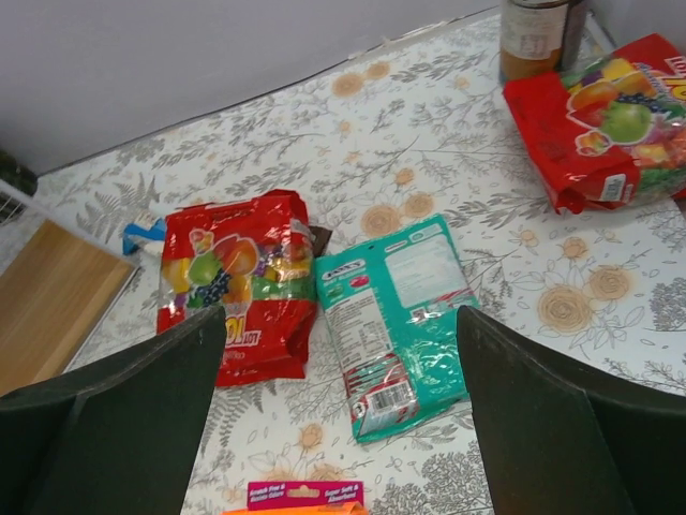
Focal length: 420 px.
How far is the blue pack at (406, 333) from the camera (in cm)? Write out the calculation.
Real size ≈ 16.2 cm
Edge pixels: (382, 238), (428, 417)
Size in pixels = sqrt((428 - 382)^2 + (417 - 238)^2) = 185 px
Distance from the camera = focal length * real size / size in pixels = 420 * 16.2 / 185 = 36.8 cm
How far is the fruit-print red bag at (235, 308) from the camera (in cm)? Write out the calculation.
Real size ≈ 16.5 cm
Edge pixels: (229, 204), (241, 383)
Size in pixels = sqrt((241 - 229)^2 + (383 - 204)^2) = 179 px
Distance from the camera = focal length * real size / size in pixels = 420 * 16.5 / 179 = 38.7 cm
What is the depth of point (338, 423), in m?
0.35
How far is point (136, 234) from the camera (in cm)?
48.2
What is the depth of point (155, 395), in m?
0.10
